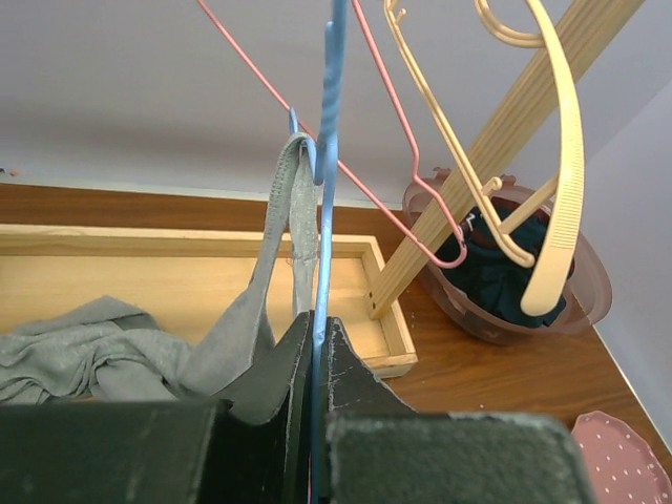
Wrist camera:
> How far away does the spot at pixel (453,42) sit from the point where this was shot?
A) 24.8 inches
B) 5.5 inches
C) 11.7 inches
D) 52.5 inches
A
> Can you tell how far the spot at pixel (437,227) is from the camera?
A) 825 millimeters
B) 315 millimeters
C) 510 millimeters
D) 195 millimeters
C
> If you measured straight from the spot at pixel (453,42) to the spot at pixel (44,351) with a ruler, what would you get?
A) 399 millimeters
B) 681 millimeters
B
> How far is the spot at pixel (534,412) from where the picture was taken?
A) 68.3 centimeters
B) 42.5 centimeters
A
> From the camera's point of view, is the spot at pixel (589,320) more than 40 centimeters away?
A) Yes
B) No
A
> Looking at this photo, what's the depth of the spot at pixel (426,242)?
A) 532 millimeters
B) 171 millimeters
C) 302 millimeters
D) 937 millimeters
A
